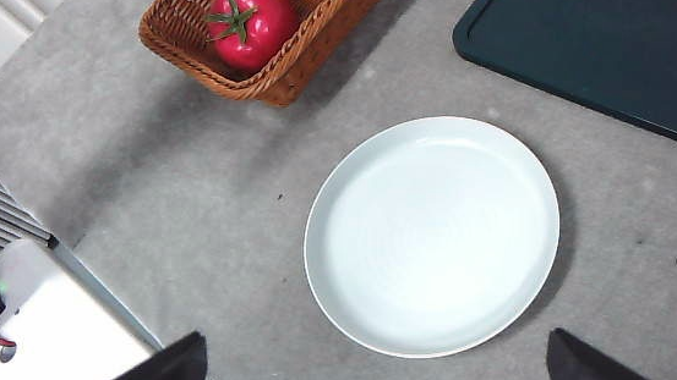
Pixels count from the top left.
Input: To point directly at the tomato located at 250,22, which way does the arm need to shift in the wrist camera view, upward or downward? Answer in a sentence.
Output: Shift up, then it points at the tomato located at 250,22.
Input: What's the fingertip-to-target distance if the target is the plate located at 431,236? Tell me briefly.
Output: 28 cm, roughly.
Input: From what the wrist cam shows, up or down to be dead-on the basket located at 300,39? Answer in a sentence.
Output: It has to go up to point at the basket located at 300,39.
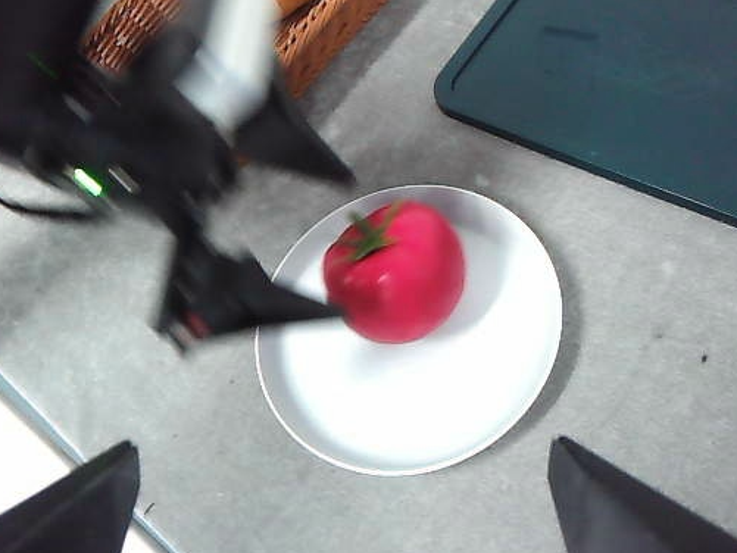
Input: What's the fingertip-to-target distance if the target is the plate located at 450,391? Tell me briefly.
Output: 26 cm, roughly.
